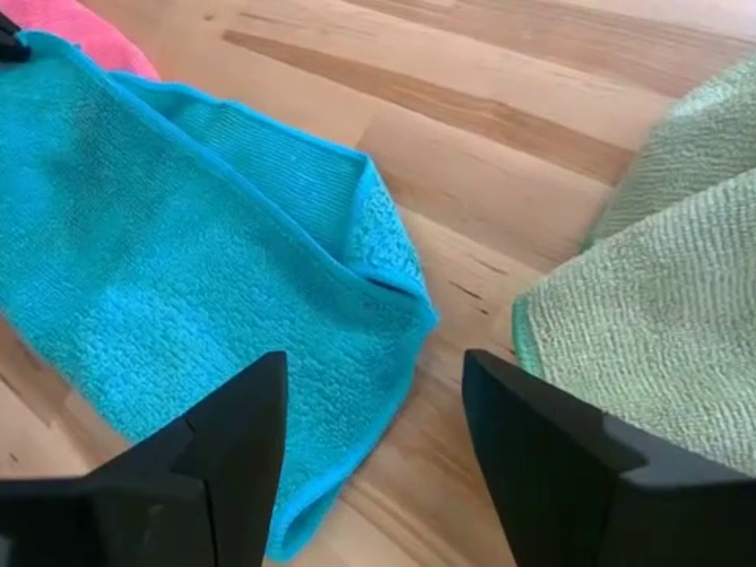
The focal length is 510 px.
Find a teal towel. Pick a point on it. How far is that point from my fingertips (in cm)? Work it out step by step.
Where the fingertips would meet: at (381, 373), depth ≈ 10.9 cm
Teal towel: at (177, 237), depth ≈ 25.8 cm
Ahead = object depth − fingertip depth = 25.8 − 10.9 = 14.9 cm
Right of the fingertips ≈ -8.8 cm
Down from the fingertips ≈ -4.3 cm
Straight-line distance = √(ahead² + right² + down²) = √(14.9² + (-8.8)² + (-4.3)²) = 17.8 cm
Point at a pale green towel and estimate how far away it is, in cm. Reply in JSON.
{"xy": [671, 325], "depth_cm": 14.5}
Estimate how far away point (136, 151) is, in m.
0.28
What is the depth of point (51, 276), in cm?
26.7
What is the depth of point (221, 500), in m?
0.06
